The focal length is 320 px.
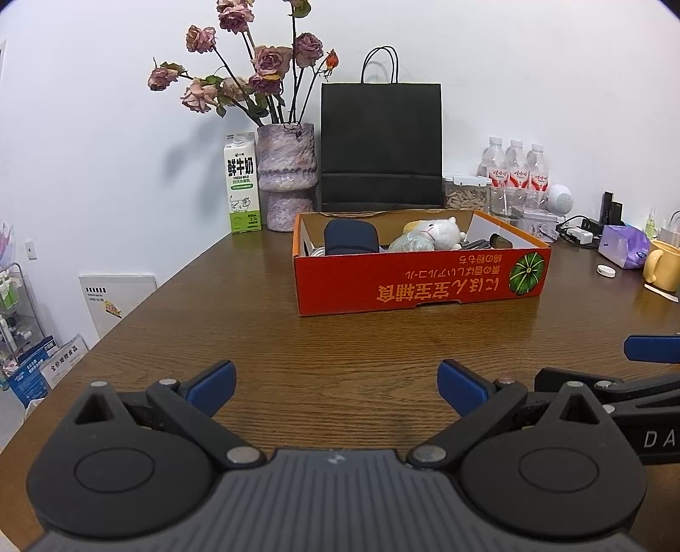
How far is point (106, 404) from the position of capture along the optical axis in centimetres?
7.0

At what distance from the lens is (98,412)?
7.0cm

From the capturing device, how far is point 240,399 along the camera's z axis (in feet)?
0.762

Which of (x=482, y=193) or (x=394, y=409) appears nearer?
(x=394, y=409)

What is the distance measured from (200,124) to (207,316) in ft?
2.030

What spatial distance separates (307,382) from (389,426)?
3.09 inches

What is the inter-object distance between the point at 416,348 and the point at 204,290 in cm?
30.1

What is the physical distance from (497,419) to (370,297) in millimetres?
274

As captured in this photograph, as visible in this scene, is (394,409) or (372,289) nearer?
(394,409)

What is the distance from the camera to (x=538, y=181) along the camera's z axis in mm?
636

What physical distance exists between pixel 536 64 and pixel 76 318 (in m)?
1.882

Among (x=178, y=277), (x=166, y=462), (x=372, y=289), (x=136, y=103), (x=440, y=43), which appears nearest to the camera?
(x=166, y=462)

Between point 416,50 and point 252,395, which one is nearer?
point 252,395

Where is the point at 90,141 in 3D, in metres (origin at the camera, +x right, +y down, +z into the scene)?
(-0.818, -0.475, 0.732)

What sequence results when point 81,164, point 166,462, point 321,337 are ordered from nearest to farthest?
point 166,462, point 321,337, point 81,164

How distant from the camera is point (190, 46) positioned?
45.0 centimetres

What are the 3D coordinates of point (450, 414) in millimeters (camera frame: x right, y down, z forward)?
(83, 96, 210)

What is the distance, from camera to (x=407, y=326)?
0.325 m

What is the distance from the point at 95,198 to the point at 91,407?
3.622ft

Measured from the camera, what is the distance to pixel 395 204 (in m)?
0.645

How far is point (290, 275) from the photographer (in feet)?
1.519

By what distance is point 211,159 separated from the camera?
2.453 ft

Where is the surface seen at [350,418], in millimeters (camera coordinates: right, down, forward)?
(10, 96, 215)
